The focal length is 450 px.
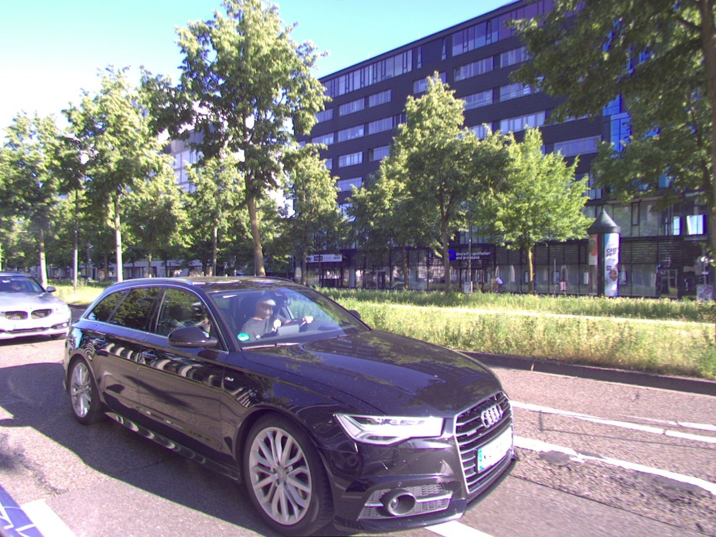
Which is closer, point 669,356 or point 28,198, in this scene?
point 669,356

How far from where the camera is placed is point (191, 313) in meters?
4.12

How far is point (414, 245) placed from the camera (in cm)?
3669

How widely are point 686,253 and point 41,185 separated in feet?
148

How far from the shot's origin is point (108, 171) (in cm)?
1911

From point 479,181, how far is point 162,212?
3083cm

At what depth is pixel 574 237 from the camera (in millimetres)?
29052

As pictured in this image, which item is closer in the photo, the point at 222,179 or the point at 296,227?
the point at 296,227

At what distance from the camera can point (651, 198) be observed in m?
15.8

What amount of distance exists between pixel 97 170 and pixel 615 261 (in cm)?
2667

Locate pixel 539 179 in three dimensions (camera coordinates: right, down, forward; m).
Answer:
(11.52, -5.52, 28.75)

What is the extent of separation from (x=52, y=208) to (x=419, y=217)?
66.8ft

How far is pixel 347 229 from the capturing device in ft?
128

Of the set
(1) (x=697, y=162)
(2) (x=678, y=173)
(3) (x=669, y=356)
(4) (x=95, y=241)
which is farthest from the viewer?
(4) (x=95, y=241)

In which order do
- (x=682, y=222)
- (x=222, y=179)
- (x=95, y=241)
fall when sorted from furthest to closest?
(x=95, y=241) > (x=682, y=222) > (x=222, y=179)

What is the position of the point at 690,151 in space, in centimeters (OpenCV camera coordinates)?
(1123, -386, 1547)

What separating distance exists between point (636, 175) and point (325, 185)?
54.8 ft

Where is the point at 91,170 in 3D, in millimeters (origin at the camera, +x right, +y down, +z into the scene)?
(-11323, -4051, 18526)

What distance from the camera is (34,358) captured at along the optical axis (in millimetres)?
7912

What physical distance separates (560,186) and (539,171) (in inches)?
87.6

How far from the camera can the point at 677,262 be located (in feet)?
120

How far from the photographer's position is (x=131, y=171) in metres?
17.3
